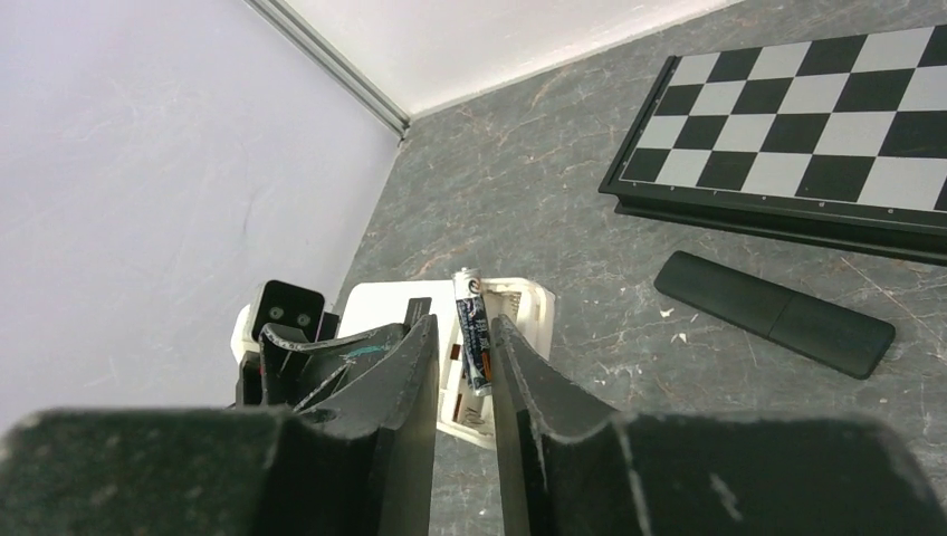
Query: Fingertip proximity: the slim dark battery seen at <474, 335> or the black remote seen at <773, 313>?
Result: the slim dark battery
